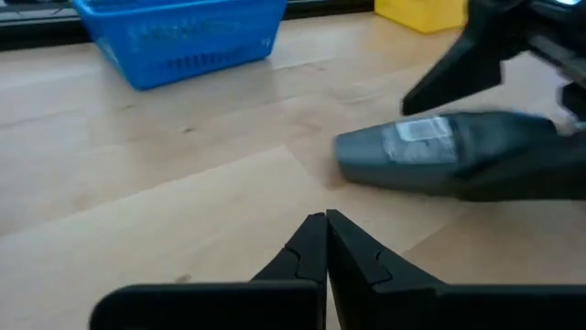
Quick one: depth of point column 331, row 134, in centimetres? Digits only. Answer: 20.3
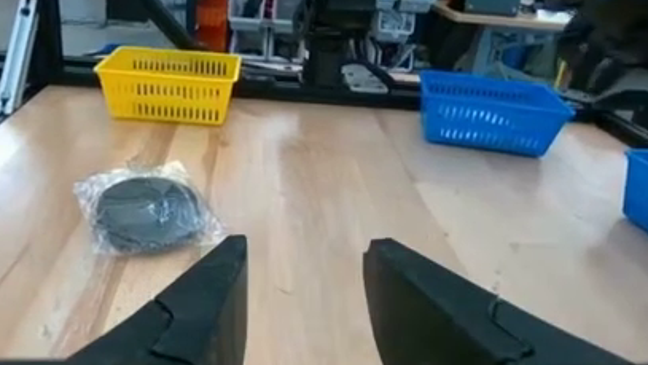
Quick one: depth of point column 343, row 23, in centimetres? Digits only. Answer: 64.0
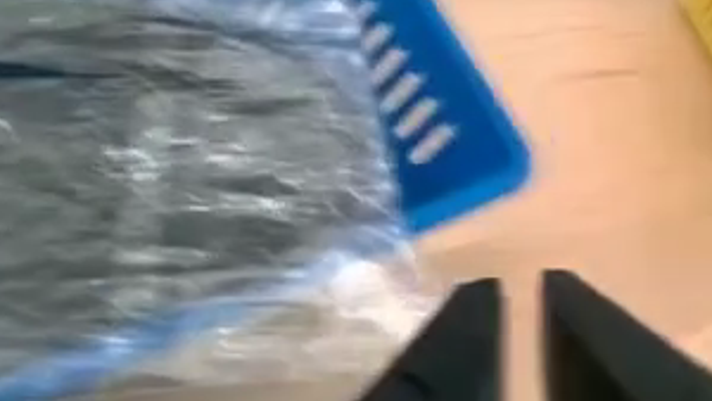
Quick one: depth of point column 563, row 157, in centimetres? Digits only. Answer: 24.3
